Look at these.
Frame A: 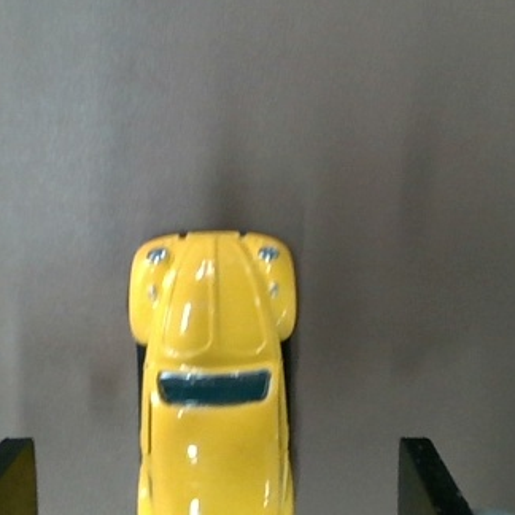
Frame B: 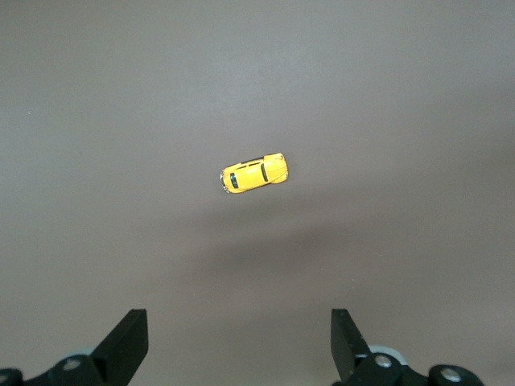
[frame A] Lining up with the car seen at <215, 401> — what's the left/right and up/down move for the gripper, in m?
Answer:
Left 0.001 m and up 0.014 m.
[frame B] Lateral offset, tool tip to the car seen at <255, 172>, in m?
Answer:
Right 0.003 m.
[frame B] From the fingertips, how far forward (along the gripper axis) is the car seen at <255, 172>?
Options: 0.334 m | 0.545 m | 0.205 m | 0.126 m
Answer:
0.334 m
